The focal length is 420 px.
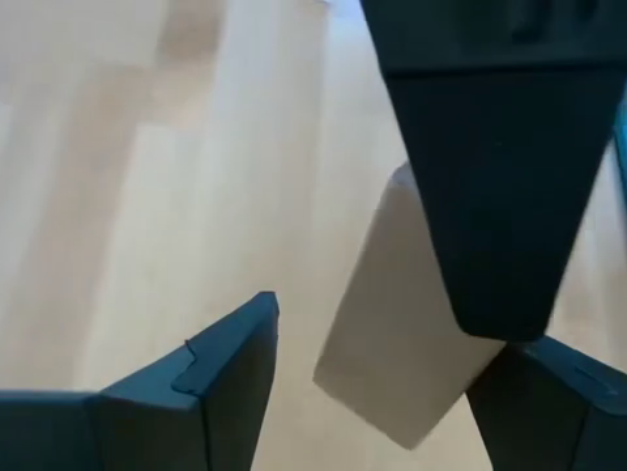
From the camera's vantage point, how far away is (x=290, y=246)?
1.005 feet

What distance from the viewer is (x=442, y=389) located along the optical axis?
0.09 meters

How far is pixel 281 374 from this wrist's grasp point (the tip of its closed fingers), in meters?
0.19

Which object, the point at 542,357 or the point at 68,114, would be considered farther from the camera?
the point at 68,114

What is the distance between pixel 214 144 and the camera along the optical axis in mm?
315

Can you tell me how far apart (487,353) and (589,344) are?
0.33 meters

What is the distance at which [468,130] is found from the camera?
0.168 feet

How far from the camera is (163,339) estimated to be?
27.1 centimetres

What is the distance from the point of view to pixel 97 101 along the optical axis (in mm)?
304

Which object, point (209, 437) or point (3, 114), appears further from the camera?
point (3, 114)

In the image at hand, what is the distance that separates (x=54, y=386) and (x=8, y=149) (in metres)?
0.15

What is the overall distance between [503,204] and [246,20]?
0.35 metres

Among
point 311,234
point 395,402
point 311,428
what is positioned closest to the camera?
point 395,402

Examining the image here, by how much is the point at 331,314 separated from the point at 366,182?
0.11m

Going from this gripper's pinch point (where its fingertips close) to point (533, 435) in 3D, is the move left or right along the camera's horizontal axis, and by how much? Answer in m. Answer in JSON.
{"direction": "right", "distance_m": 0.023}

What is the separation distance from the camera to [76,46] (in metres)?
0.31

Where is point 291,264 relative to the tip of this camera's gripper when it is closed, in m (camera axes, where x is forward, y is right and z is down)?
(0.194, -0.029, 0.001)

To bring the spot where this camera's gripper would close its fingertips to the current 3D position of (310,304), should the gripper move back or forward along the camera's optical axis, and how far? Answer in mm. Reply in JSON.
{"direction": "forward", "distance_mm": 189}

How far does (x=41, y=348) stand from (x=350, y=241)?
0.21 m

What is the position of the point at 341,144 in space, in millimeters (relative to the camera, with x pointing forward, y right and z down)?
(339, 23, -72)

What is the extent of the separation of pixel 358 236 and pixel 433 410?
23.0cm

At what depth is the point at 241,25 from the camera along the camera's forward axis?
34.7 centimetres

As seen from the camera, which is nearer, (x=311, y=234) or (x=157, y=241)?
(x=157, y=241)

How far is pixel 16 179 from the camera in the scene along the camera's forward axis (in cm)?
27.8

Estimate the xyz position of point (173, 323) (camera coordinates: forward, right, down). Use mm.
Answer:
(274, -90, 57)

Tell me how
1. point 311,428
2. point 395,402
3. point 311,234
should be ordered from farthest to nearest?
1. point 311,234
2. point 311,428
3. point 395,402

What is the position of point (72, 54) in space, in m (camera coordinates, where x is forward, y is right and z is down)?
(0.309, -0.173, -0.130)
